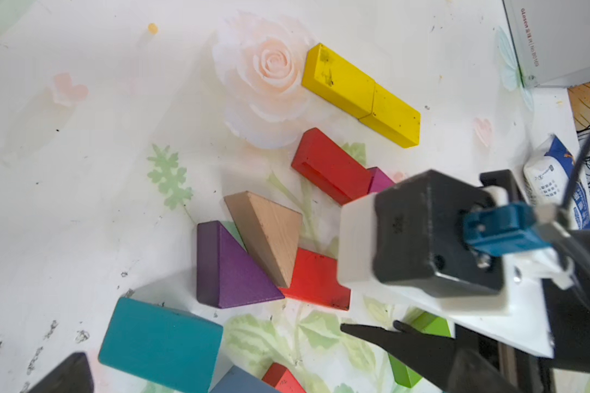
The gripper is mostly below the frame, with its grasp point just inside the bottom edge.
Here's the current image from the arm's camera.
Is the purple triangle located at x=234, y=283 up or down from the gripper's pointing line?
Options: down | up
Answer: down
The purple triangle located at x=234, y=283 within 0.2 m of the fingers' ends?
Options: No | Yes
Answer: Yes
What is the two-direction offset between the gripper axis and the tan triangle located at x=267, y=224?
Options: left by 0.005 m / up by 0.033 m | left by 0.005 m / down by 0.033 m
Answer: left by 0.005 m / down by 0.033 m
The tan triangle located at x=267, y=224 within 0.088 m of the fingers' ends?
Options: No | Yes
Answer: No
